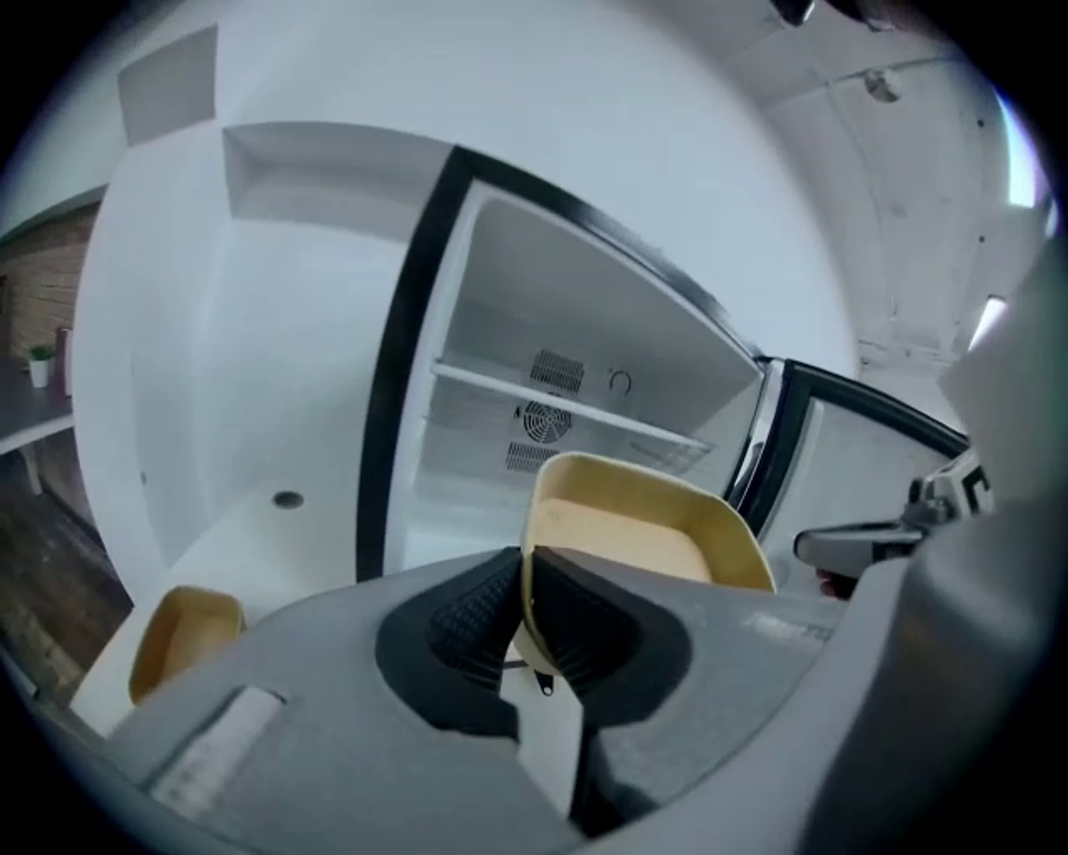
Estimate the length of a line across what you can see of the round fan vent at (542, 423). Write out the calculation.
True span ≈ 8.0 cm
Edge pixels: (522, 417), (567, 432)
Span in pixels = √((567 − 522)² + (432 − 417)²) = 47 px
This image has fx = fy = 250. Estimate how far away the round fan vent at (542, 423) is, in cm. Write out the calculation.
Depth = focal length × true span / span in pixels = 250 × 8.0 / 47 = 42.6 cm
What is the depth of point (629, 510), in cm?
16.5
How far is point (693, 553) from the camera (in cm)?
16.1
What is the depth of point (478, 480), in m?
0.394
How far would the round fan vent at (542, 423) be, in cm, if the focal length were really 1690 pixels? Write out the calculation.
Depth = focal length × true span / span in pixels = 1690 × 8.0 / 47 = 287.7 cm
